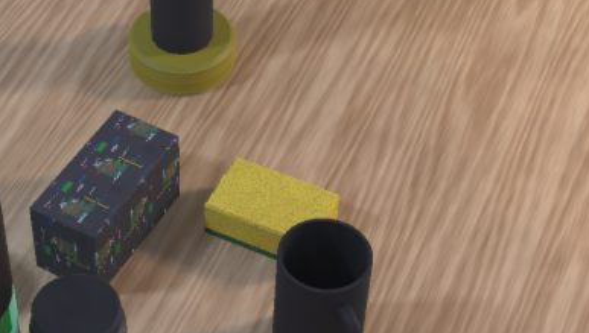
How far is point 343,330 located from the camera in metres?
1.091

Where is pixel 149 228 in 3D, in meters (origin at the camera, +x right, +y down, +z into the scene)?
(-0.121, 0.052, 1.216)

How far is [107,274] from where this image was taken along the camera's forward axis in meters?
1.169

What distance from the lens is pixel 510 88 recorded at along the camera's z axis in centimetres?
135.7

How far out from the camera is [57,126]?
129.8 cm

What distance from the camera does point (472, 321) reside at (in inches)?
46.32

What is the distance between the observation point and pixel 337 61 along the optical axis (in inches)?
54.00

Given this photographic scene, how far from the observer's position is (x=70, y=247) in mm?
1143

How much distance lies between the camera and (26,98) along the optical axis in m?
1.320

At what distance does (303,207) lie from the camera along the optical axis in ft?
3.939
